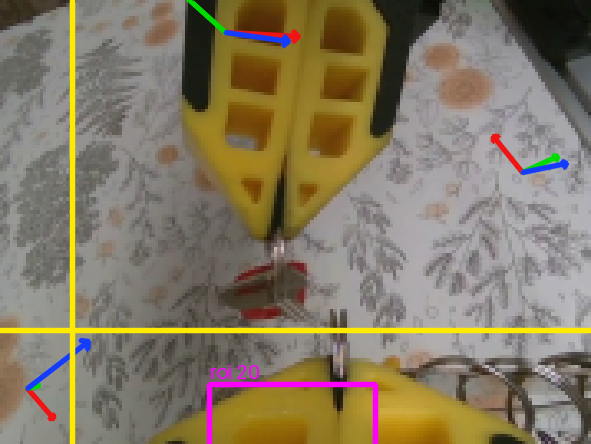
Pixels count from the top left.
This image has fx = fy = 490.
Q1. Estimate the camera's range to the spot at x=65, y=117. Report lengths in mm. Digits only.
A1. 497

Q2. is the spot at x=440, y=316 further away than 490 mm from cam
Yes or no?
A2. no

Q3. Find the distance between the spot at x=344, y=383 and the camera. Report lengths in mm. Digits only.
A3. 81

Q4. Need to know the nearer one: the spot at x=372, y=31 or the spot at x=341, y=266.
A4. spot at x=372, y=31

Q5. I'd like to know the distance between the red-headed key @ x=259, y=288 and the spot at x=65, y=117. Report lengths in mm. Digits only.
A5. 446

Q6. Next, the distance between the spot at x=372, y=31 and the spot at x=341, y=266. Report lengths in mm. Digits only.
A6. 219

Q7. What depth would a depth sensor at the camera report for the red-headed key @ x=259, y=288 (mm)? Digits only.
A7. 129

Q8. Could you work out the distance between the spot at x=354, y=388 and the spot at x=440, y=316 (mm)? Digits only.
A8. 216

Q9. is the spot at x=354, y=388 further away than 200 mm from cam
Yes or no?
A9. no

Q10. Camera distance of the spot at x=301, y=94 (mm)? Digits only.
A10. 111

